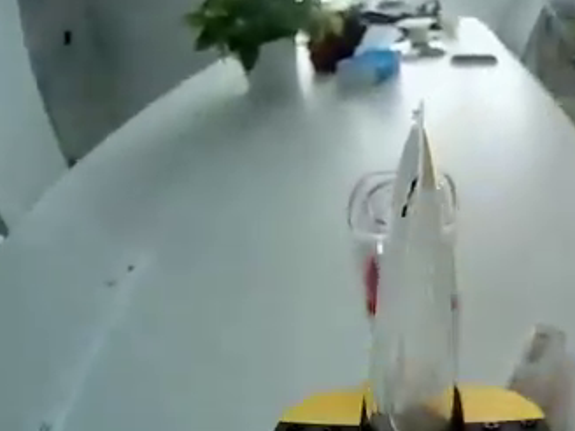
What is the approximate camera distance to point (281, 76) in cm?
82.7

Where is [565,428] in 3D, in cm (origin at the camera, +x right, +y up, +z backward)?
(14.5, -12.2, -13.9)

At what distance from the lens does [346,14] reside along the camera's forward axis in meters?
0.889

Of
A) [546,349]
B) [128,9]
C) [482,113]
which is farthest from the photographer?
[128,9]

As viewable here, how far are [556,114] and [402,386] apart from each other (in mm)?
609

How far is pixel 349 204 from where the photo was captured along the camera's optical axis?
41.8 cm

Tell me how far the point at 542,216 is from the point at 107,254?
1.798ft

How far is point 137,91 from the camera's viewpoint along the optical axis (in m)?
2.490

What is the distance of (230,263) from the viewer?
1.288 feet

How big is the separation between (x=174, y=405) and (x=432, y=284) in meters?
0.271

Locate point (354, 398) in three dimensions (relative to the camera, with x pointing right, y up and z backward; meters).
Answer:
(0.017, -0.053, -0.098)

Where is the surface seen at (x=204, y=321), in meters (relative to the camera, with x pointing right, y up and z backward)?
(-0.082, -0.097, -0.337)

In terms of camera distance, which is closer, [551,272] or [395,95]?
[551,272]

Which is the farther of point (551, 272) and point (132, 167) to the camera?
point (132, 167)

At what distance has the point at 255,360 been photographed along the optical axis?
0.941ft

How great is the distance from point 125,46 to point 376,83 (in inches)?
89.54

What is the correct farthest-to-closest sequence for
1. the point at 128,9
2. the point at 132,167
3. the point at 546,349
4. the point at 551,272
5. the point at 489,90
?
the point at 128,9
the point at 132,167
the point at 489,90
the point at 551,272
the point at 546,349

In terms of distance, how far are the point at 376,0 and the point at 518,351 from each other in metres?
1.443

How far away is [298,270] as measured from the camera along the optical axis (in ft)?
1.166

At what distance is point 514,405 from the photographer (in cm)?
7.6

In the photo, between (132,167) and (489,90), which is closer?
(489,90)

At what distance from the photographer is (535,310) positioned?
0.774ft

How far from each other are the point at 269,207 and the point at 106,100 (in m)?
2.689
